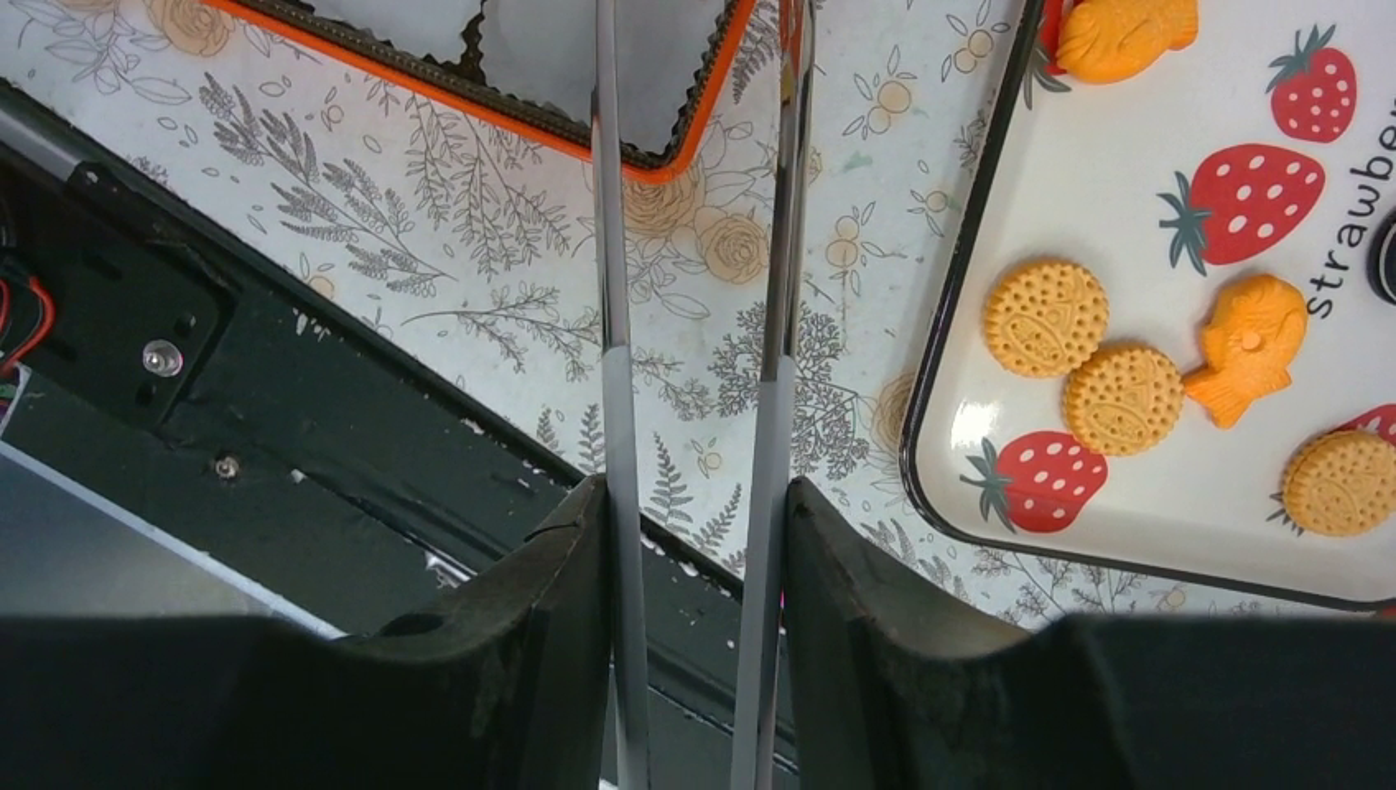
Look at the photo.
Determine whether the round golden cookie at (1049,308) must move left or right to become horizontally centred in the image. Left.
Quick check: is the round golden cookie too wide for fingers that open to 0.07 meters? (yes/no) No.
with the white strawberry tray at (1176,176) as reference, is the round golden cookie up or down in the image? Down.
